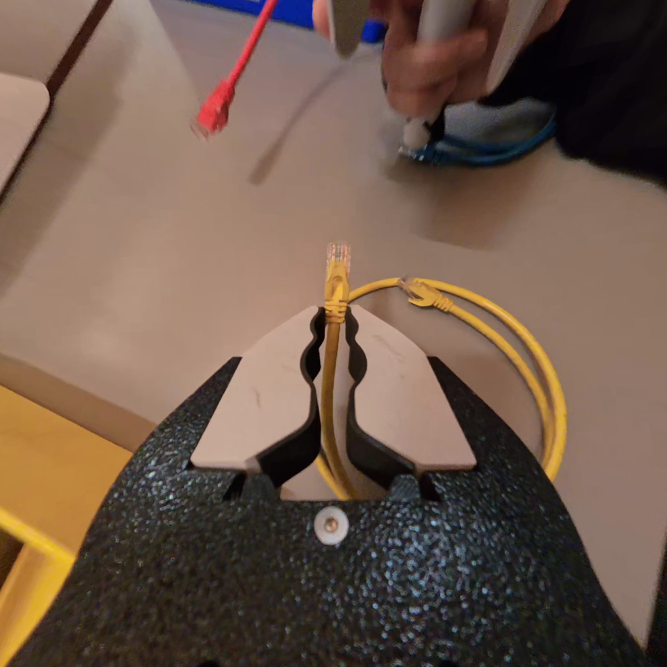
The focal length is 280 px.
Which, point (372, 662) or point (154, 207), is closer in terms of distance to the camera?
point (372, 662)

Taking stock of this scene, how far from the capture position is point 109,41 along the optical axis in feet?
0.944

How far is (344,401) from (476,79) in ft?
0.732

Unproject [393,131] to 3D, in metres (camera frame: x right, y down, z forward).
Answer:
(0.050, -0.169, 0.234)

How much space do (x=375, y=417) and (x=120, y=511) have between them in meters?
0.057

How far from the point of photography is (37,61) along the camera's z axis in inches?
11.54

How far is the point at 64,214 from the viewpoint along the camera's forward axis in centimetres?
25.4

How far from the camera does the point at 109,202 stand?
0.824 ft

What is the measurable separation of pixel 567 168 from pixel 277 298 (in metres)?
0.242

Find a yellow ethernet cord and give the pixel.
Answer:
(519, 346)

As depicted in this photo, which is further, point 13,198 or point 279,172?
point 13,198

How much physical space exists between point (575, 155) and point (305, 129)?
214 millimetres

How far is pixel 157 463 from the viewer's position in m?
0.062

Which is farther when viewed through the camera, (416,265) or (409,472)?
(416,265)

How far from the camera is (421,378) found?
86 mm

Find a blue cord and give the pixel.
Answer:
(487, 149)

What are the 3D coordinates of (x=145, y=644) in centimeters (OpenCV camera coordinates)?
(-2.5, 4.1, 3.7)

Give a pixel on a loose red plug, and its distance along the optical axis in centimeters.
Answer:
(213, 112), 18.2 centimeters

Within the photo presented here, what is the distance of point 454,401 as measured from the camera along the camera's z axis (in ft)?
0.256

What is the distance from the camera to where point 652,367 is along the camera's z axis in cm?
18.2
